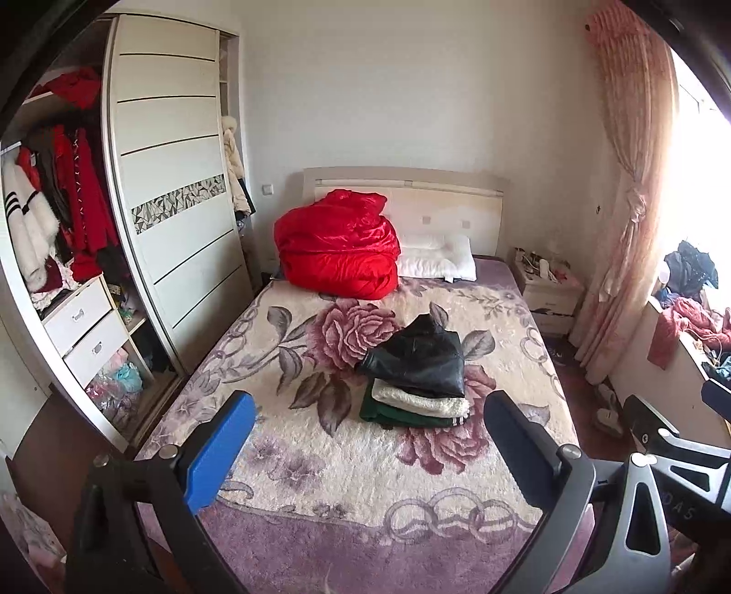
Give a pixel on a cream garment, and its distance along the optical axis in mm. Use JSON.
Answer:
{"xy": [418, 403], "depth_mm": 704}

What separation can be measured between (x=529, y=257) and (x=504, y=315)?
707mm

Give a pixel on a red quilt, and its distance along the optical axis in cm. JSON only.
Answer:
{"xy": [338, 247], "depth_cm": 124.6}

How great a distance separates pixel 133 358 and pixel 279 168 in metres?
1.565

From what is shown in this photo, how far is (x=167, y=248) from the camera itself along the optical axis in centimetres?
119.0

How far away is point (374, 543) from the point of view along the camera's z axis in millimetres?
476

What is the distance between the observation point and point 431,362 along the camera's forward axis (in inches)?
28.94

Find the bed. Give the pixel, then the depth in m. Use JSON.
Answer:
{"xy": [320, 462], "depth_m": 0.669}

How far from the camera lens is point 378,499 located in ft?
1.895

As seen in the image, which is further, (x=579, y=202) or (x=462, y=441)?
(x=579, y=202)

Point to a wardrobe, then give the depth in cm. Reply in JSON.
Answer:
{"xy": [178, 220], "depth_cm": 123.7}

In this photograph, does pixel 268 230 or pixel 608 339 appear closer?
pixel 608 339

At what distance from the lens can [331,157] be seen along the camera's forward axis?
5.392 feet

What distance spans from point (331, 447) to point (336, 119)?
70.62 inches

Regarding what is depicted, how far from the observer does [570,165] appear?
1.349m

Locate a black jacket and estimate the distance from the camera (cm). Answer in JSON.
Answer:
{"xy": [418, 361], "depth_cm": 74.1}

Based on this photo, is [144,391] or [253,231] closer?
[144,391]

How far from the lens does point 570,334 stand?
1.599m

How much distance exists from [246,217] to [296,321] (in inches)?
46.75

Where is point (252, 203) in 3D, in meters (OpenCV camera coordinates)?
(-0.881, -0.808, 1.889)

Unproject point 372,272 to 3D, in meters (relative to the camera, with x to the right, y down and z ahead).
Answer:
(0.017, -0.174, 1.277)

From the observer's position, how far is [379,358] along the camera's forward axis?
74.5 centimetres
